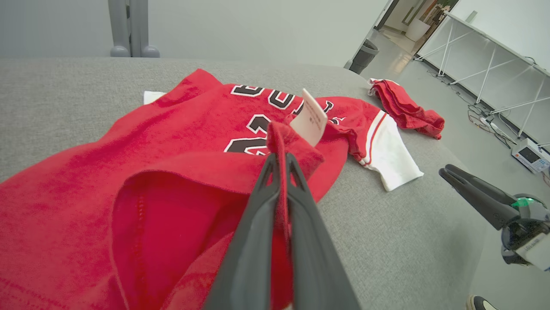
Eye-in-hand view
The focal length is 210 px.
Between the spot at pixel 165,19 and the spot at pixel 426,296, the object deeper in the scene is the spot at pixel 165,19.
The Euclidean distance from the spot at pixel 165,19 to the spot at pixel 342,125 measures 51.8 centimeters.
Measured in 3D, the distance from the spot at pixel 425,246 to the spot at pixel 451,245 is 6.0 centimeters.
